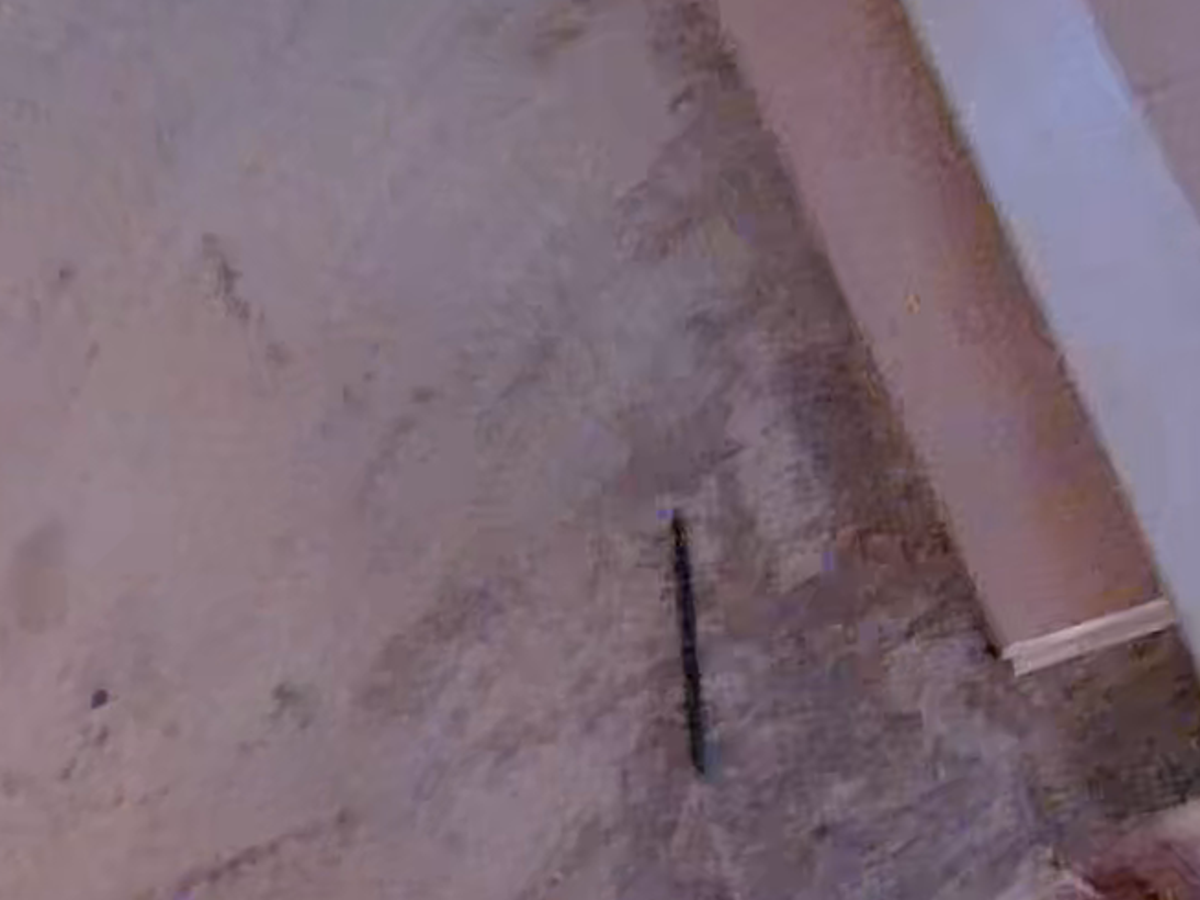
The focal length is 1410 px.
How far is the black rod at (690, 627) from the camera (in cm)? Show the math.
Endpoints: (677, 509), (700, 776)
Physical size: about 13.5 cm
Apparent size = sqrt((700 - 677)^2 + (776 - 509)^2) = 268 px
Depth = focal length * physical size / apparent size = 1410 * 13.5 / 268 = 71.0 cm
